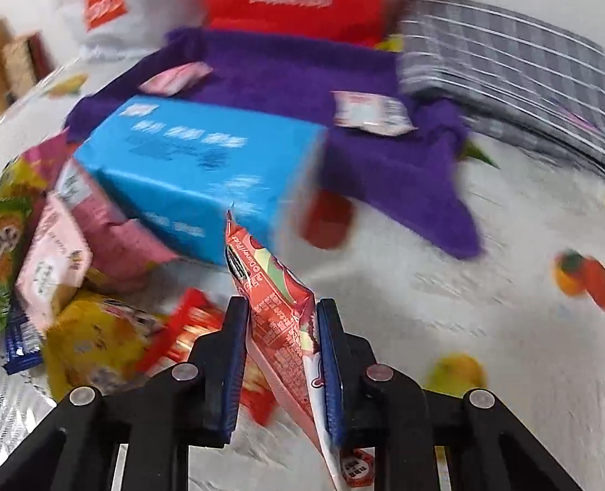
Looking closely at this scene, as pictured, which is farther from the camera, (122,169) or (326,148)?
(326,148)

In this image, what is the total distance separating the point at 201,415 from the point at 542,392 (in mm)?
201

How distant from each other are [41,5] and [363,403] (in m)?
0.928

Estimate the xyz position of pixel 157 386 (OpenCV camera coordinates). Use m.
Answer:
(-0.035, 0.035, 0.073)

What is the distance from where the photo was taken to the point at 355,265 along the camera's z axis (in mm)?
212

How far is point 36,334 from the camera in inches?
5.88

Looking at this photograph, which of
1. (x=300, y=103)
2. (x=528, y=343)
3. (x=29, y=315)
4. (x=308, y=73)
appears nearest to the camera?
(x=29, y=315)

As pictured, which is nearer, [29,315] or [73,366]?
[73,366]

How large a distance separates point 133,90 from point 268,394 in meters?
0.325

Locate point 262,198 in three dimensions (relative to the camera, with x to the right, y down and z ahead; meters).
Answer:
(-0.020, -0.023, 0.165)

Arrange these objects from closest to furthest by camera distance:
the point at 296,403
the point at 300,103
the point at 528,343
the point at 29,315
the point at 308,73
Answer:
1. the point at 296,403
2. the point at 29,315
3. the point at 528,343
4. the point at 300,103
5. the point at 308,73

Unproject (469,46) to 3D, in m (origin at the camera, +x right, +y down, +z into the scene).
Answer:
(0.205, -0.232, 0.318)

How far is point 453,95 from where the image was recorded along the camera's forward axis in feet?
0.898

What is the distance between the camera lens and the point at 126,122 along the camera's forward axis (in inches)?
7.84

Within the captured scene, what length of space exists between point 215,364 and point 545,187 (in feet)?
1.091

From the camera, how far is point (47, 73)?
1.999 feet

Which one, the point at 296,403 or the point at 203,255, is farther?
the point at 203,255

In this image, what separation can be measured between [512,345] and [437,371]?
2.29 inches

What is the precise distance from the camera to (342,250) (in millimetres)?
219

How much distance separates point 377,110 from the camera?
0.930ft

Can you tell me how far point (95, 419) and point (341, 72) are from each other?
0.392 meters

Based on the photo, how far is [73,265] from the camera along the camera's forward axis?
142mm

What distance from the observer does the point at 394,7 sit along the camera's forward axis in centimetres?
37.8
